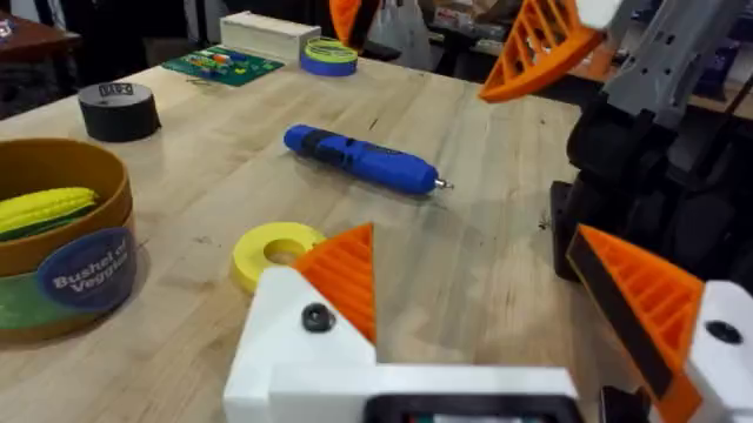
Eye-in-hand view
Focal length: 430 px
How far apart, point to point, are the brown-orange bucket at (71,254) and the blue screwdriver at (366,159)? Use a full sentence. From the brown-orange bucket to the blue screwdriver it is 320 millimeters.
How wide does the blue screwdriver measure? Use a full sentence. From the image, the width of the blue screwdriver is estimated at 46 millimeters.
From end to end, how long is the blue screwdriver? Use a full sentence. Measured along its longest side, the blue screwdriver is about 221 millimeters.
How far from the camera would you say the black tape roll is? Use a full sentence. The distance between the lens and the black tape roll is 524 millimeters.
